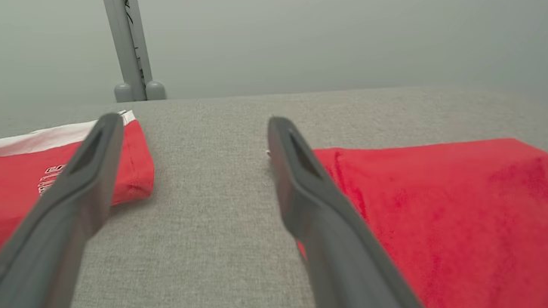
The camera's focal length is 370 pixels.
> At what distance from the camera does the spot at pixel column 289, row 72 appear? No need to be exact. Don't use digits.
seven hundred thirty-six millimetres
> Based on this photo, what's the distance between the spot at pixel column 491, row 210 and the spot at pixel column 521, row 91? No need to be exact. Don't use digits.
two hundred seventy-eight millimetres
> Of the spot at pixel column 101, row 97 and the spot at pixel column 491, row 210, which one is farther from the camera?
the spot at pixel column 101, row 97
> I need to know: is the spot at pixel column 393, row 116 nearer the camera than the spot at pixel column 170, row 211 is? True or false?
false
